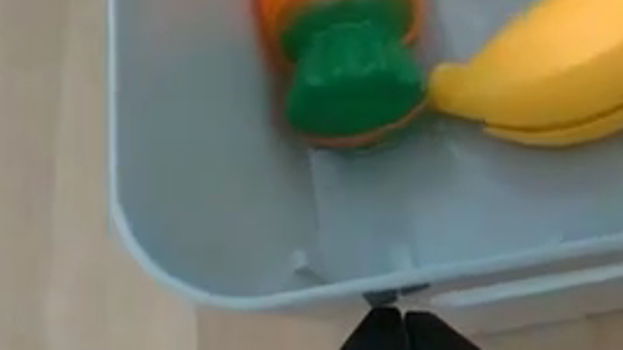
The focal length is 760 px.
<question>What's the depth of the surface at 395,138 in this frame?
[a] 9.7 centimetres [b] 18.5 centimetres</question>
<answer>[b]</answer>
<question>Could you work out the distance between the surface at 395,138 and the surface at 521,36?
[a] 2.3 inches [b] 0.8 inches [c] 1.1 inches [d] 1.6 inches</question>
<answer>[d]</answer>
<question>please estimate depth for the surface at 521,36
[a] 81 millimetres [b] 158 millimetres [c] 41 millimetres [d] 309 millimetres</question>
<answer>[b]</answer>
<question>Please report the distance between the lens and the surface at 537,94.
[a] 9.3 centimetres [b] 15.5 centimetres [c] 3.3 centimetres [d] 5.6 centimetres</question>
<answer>[b]</answer>
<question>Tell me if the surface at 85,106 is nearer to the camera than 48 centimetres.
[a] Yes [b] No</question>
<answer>[a]</answer>
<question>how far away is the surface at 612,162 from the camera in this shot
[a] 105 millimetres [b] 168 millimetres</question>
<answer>[b]</answer>
